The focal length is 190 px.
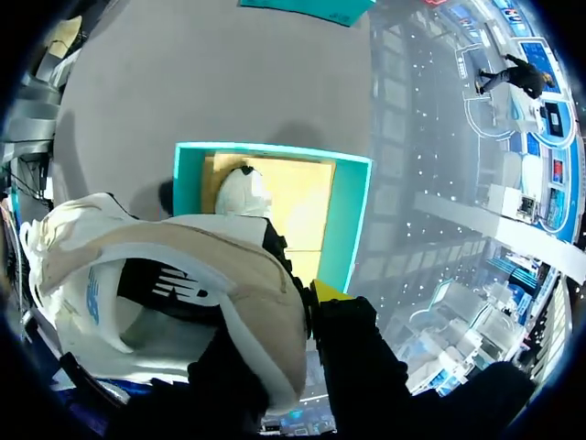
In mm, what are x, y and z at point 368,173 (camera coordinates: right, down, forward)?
(116, -61, 297)

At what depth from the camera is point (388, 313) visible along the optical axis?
621 millimetres

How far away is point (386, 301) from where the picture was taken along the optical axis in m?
0.59

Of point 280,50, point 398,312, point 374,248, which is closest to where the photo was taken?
point 280,50

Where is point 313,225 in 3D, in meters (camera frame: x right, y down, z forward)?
(0.037, 0.031, 0.439)

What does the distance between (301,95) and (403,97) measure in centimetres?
30.6

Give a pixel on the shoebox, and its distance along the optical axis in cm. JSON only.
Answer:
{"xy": [348, 221], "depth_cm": 35.0}

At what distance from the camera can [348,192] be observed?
1.170ft

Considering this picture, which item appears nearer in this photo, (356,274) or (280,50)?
(280,50)

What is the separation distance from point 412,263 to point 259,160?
0.59 metres

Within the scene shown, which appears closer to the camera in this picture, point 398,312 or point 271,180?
point 271,180

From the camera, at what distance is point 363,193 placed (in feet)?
1.00

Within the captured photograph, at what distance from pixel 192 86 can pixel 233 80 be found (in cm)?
9.2

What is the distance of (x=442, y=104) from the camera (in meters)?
0.46

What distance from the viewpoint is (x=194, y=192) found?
0.32 meters

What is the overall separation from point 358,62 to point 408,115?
0.20m

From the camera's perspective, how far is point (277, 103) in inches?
14.34

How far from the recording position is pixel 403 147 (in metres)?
0.46
